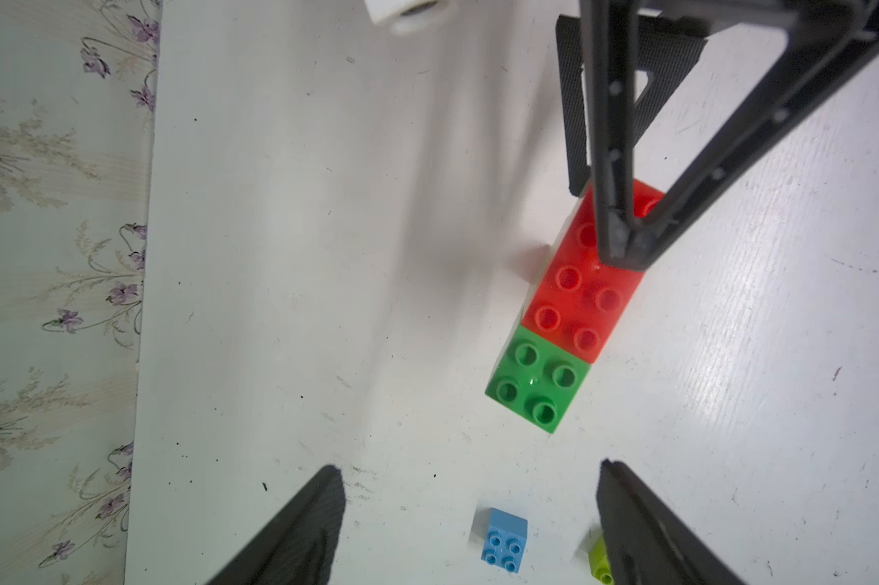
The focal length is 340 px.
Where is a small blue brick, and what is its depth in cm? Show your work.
Pixel: (505, 541)
Edge pixels: (486, 537), (525, 545)
Size in the image = sqrt((525 - 486)^2 + (545 - 537)^2) = 40 px
Real size: about 3.1 cm
Depth = focal length * real size / size in the image = 340 * 3.1 / 40 = 26.4 cm
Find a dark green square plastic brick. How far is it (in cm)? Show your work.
Pixel: (539, 375)
Edge pixels: (500, 360), (571, 399)
Size in the image = sqrt((571 - 500)^2 + (399 - 360)^2) = 81 px
Real size: about 3.1 cm
Depth = focal length * real size / size in the image = 340 * 3.1 / 81 = 13.0 cm
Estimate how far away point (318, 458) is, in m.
0.32
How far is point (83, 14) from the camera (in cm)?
27.7
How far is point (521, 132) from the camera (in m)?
0.25
